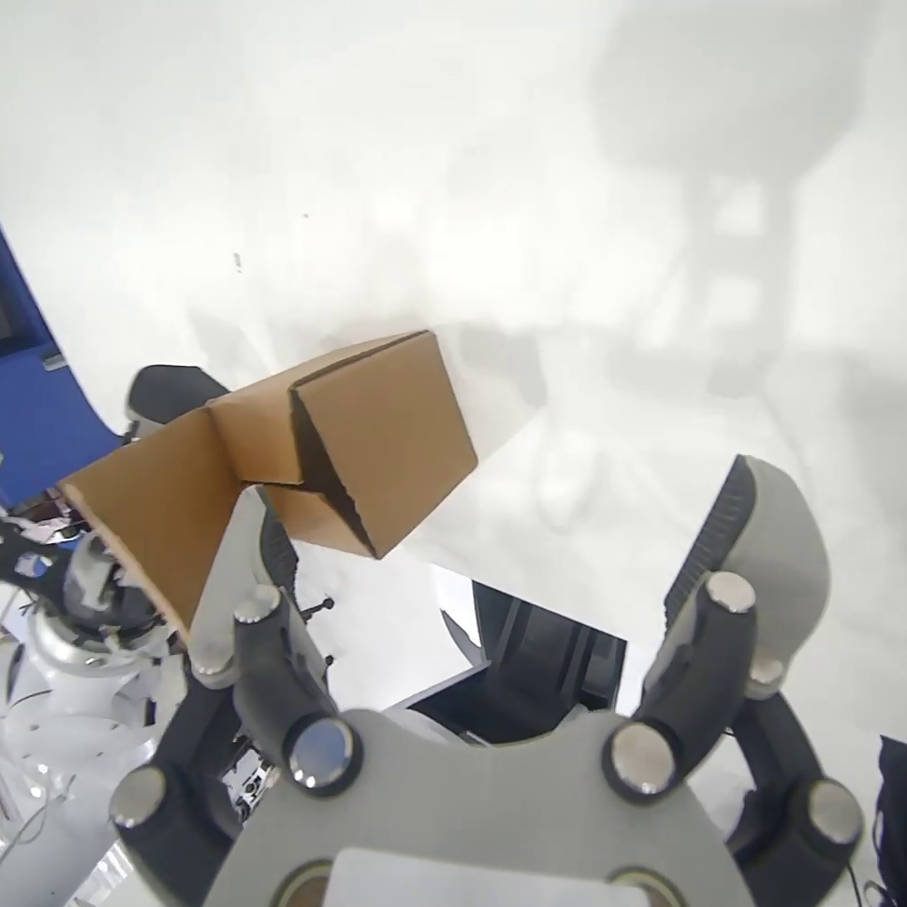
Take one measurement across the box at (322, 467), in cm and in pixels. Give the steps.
Physical size ≈ 15.8 cm
Edge pixels: (115, 552), (459, 412)
Size in the image = √((459 − 115)² + (552 − 412)²) = 371 px
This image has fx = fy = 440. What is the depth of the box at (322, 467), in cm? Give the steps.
Depth = focal length × physical size ÷ size in the image = 440 × 15.8 ÷ 371 = 18.7 cm
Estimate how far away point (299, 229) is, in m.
0.23
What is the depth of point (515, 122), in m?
0.15
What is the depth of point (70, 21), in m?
0.24
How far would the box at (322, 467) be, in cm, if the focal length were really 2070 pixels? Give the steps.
Depth = focal length × physical size ÷ size in the image = 2070 × 15.8 ÷ 371 = 88.2 cm
